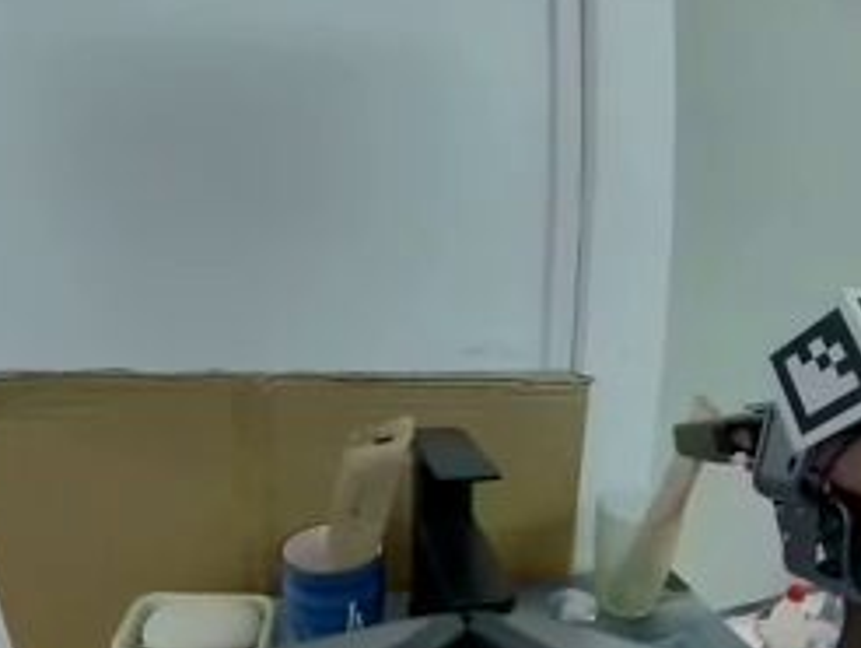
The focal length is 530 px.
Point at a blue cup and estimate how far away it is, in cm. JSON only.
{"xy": [341, 600], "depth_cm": 34.0}
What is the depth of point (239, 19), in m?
0.411
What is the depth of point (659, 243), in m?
0.502
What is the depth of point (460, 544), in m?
0.341
